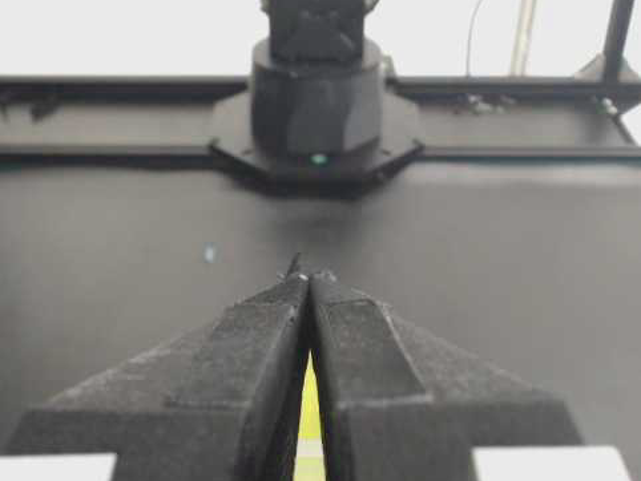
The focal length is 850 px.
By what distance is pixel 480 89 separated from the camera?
1.029m

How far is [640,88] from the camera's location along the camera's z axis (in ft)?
3.424

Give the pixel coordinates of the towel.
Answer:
(307,409)

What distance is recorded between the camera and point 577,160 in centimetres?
86.9

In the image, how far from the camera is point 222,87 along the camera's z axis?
1021mm
